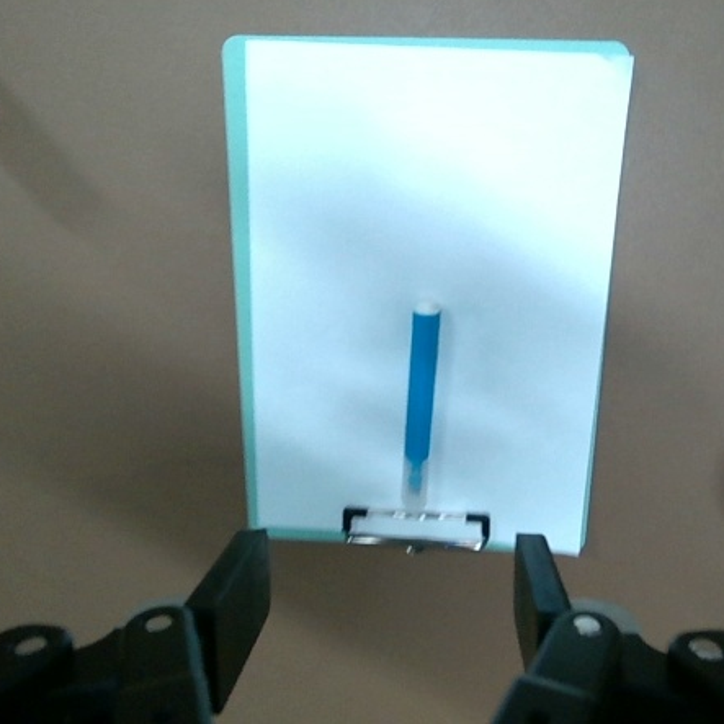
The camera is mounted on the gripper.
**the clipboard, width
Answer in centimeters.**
22.2cm.

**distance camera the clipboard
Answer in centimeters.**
35.9cm.

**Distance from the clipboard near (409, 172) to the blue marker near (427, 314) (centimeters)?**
8.2cm.

